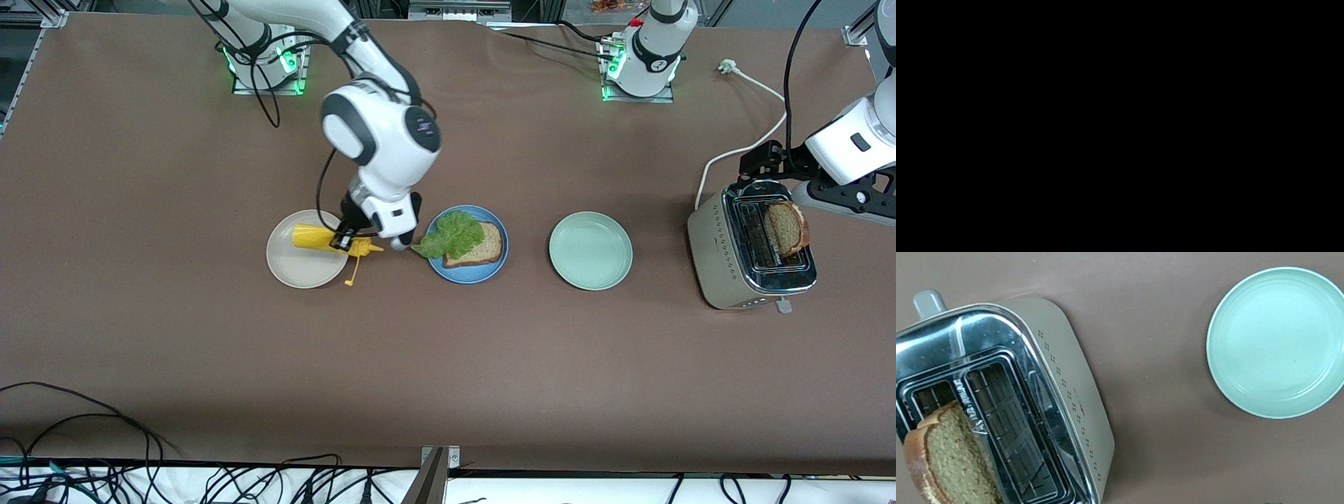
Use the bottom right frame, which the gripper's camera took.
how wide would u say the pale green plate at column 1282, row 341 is Something like 7.8 inches.
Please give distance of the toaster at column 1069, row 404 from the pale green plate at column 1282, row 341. About 11.6 inches, straight-line.
